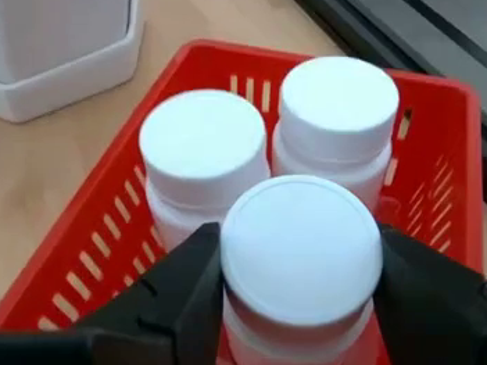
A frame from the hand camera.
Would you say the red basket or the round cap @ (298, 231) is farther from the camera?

red basket

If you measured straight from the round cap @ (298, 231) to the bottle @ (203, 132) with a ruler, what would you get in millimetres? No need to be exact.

44

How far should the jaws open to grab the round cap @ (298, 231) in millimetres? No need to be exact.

34

